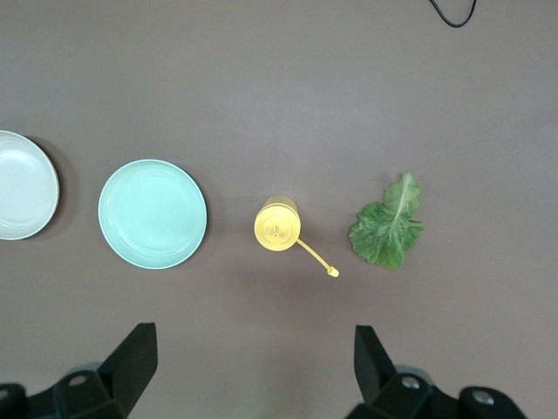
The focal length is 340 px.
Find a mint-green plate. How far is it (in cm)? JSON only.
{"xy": [153, 212], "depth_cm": 61.8}
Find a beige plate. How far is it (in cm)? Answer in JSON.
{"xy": [22, 183], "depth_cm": 61.6}
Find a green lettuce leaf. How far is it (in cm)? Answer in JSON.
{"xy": [388, 229], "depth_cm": 58.9}
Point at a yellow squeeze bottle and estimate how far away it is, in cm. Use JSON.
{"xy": [277, 223], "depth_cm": 44.4}
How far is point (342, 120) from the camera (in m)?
0.588
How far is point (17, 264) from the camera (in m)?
0.653
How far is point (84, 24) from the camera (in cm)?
58.7
